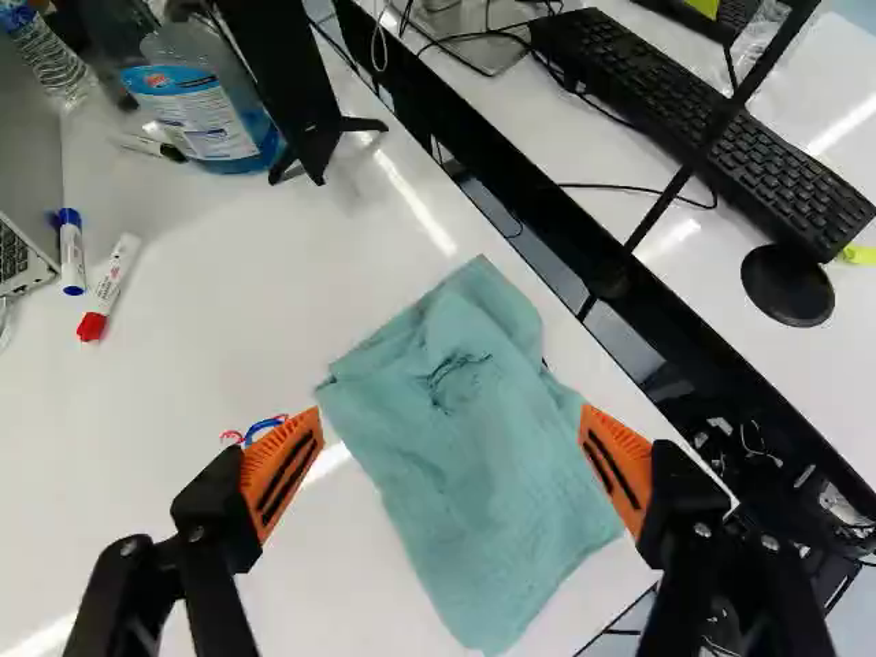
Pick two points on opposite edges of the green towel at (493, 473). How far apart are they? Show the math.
Real size ~ 24.6 cm
Endpoints: (402, 313), (557, 585)
Apparent size = sqrt((557 - 402)**2 + (585 - 313)**2) = 313 px
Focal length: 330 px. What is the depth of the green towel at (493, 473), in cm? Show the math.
Depth = focal length * real size / apparent size = 330 * 24.6 / 313 = 25.9 cm
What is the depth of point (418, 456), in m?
0.259
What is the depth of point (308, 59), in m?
0.264
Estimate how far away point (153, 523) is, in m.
0.265
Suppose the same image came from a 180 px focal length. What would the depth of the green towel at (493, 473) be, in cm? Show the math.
Depth = focal length * real size / apparent size = 180 * 24.6 / 313 = 14.1 cm
